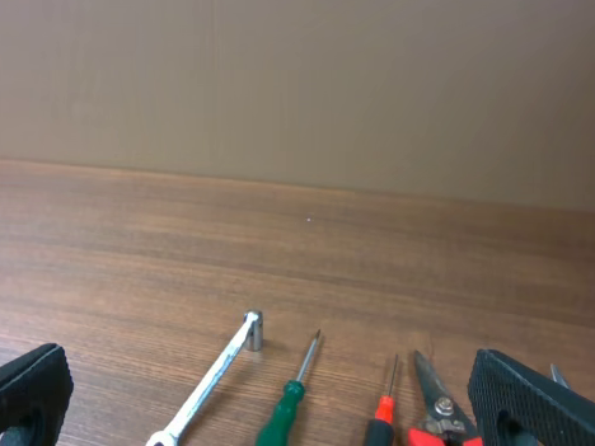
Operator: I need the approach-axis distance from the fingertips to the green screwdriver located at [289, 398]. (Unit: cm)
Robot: 13.2 centimeters
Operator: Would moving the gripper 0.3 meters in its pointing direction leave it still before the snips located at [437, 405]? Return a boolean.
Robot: False
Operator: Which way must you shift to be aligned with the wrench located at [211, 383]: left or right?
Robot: Left
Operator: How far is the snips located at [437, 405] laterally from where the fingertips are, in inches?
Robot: Right by 4.5 inches
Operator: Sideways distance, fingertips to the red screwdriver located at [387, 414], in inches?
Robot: Right by 3.0 inches
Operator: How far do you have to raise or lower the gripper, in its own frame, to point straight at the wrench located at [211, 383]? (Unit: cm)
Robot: Down by 16.3 centimeters
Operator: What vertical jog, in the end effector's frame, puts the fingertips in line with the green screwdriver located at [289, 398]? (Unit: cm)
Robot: Down by 15.9 centimeters
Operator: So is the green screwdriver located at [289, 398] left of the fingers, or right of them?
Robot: Right
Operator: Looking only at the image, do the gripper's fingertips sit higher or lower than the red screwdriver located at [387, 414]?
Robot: Higher
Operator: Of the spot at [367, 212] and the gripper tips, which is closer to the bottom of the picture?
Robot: The gripper tips
